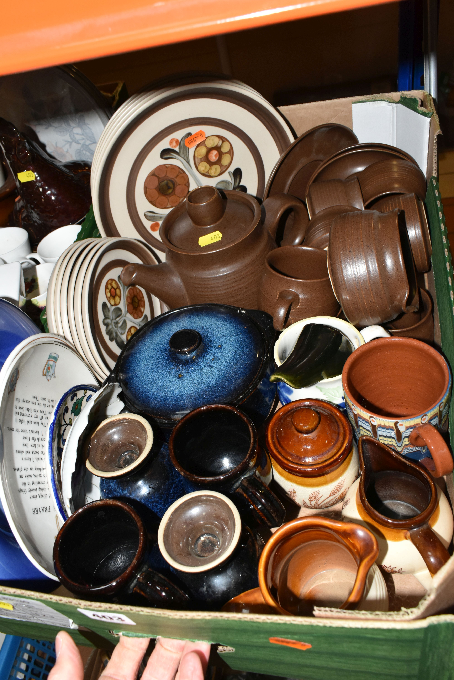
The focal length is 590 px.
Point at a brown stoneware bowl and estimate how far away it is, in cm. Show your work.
Position in the image: (316, 566)
Endpoints: (258, 583), (377, 545)
Size in pixels = √((377 - 258)² + (583 - 545)²) = 125 px
Physical size ≈ 10.7 cm
Depth = focal length × physical size / size in pixels = 590 × 10.7 / 125 = 50.5 cm
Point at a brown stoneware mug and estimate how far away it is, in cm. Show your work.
Position in the image: (111, 558)
Endpoints: (65, 523), (186, 607)
Size in pixels = √((186 - 65)² + (607 - 523)²) = 147 px
Physical size ≈ 13.5 cm
Depth = focal length × physical size / size in pixels = 590 × 13.5 / 147 = 54.2 cm
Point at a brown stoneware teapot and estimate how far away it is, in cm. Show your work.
Position in the image: (218, 247)
Endpoints: (125, 284), (302, 204)
Size in pixels = √((302 - 125)² + (284 - 204)²) = 194 px
Physical size ≈ 23.7 cm
Depth = focal length × physical size / size in pixels = 590 × 23.7 / 194 = 72.1 cm
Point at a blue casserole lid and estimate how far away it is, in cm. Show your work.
Position in the image: (195, 360)
Endpoints: (110, 380), (273, 332)
Size in pixels = √((273 - 110)² + (380 - 332)²) = 170 px
Physical size ≈ 18.3 cm
Depth = focal length × physical size / size in pixels = 590 × 18.3 / 170 = 63.5 cm
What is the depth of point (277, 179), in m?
0.860
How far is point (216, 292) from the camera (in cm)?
71.7
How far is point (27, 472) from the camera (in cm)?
58.3
